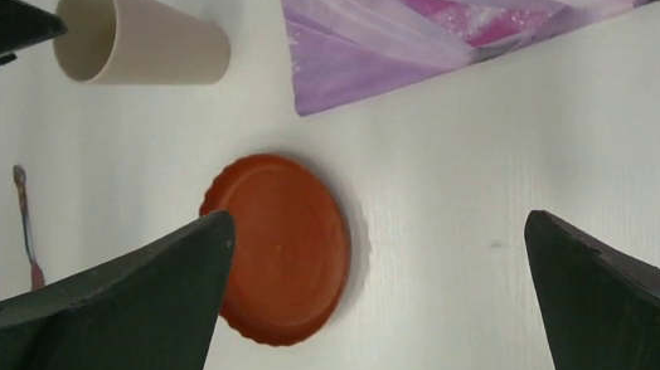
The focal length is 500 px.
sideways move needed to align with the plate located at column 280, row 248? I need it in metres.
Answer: Left by 0.096 m
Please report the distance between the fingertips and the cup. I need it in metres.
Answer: 0.328 m
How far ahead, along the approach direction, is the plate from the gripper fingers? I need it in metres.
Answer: 0.139 m
